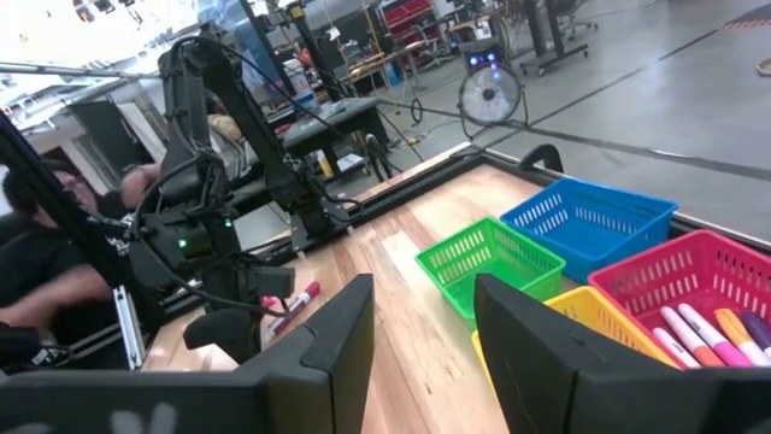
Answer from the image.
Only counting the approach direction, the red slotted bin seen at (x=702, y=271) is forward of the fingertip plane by 21.2 centimeters.
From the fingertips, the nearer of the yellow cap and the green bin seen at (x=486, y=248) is the yellow cap.
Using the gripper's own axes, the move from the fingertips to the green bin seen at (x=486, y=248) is 11.8 centimeters right, 15.8 centimeters down and 36.8 centimeters forward.
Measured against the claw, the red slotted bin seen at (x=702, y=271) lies right.
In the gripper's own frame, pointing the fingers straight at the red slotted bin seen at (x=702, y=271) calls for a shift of 27.2 centimeters right and 10.9 centimeters down.
